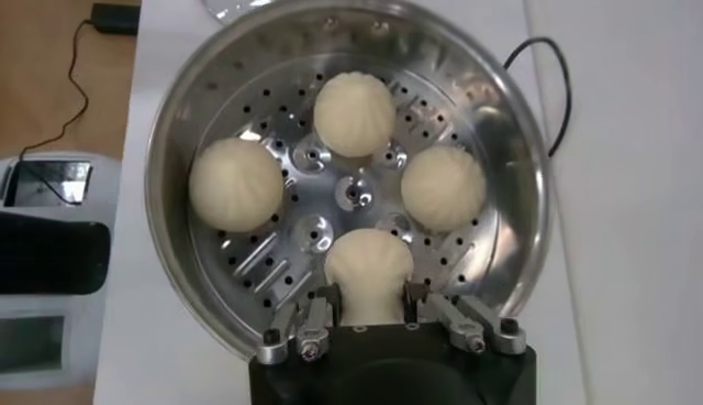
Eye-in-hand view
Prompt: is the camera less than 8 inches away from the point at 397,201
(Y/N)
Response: N.

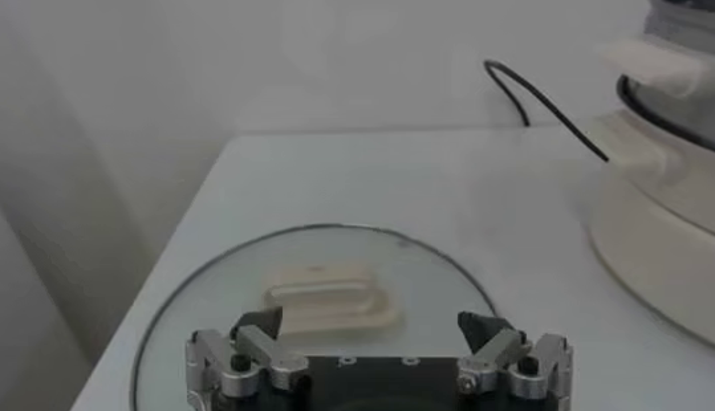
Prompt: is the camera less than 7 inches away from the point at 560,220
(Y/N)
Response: N.

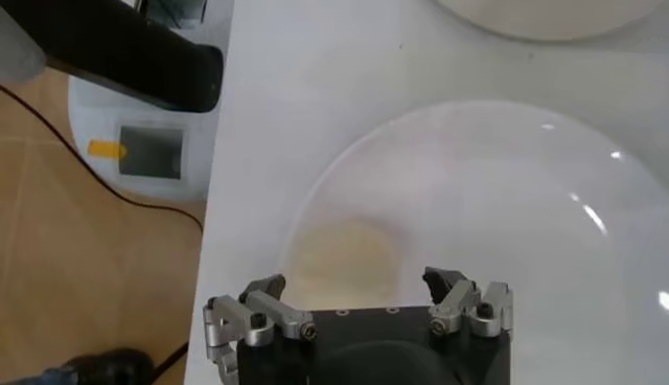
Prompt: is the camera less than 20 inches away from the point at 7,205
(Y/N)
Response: N.

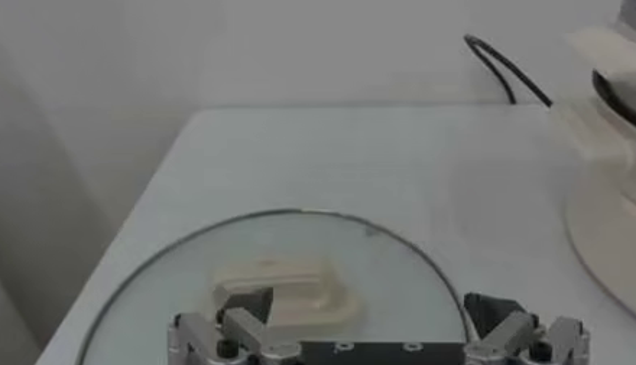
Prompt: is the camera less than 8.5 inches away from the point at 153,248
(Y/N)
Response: N.

